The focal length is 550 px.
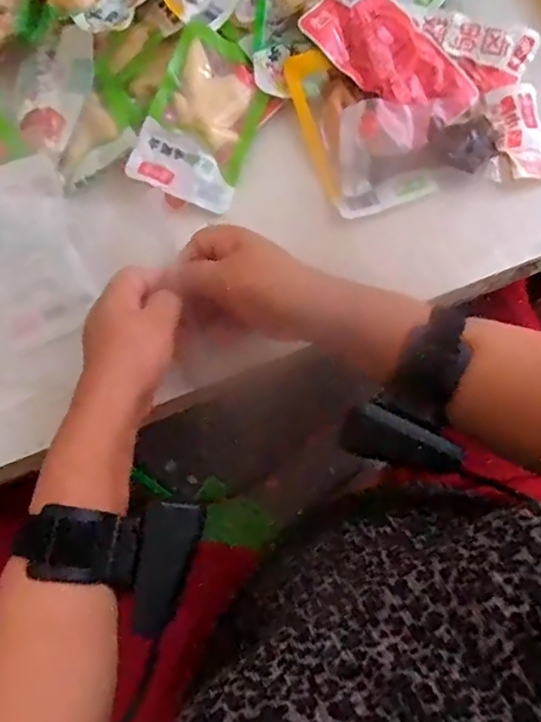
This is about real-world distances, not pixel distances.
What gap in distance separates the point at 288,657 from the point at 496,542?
93 mm

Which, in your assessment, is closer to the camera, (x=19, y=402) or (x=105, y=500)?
(x=105, y=500)

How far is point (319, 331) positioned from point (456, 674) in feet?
0.65

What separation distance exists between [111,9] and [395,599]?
470 millimetres

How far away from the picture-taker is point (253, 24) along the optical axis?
1.470ft

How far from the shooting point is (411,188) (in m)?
0.42

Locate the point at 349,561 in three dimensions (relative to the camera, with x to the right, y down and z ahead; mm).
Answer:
(44, 111, 304)

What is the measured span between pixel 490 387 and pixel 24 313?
12.81 inches

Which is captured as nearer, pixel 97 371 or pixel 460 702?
pixel 460 702

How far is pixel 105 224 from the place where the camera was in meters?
0.42

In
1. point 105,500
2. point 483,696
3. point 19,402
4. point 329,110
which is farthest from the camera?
point 329,110

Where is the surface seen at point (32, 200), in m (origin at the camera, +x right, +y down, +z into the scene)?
(-0.182, -0.122, 0.419)

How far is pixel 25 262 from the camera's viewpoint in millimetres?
413

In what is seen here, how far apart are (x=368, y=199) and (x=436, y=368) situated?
0.17 metres

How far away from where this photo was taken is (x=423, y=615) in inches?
8.17

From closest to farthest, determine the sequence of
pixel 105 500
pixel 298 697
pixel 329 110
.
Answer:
pixel 298 697 < pixel 105 500 < pixel 329 110

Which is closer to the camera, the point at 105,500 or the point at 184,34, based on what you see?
the point at 105,500

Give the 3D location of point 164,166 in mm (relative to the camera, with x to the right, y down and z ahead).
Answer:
(-82, -150, 425)

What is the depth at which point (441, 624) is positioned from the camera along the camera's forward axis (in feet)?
0.66

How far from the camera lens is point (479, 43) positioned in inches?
17.50

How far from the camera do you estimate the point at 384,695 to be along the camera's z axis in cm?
18.7

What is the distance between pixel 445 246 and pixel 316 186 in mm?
111

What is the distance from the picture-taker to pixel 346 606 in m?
0.23
